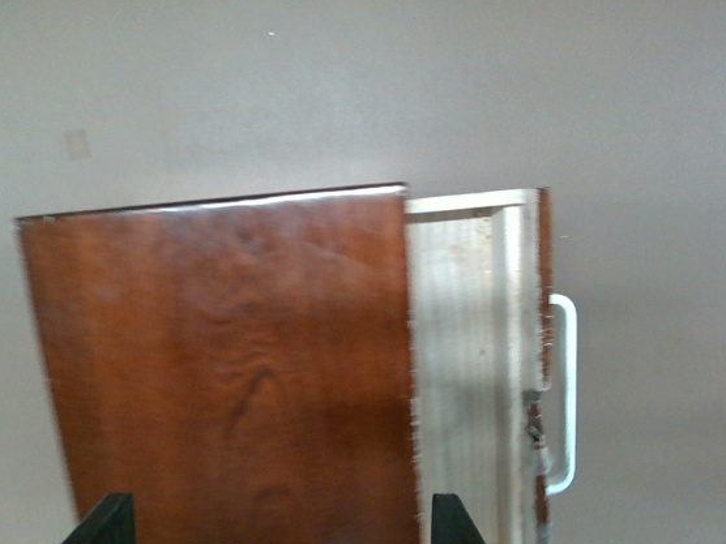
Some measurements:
1. How far apart are the jaw tips and the white handle @ (556, 485) in m? No need to be exact. Leave out the unit.
0.34
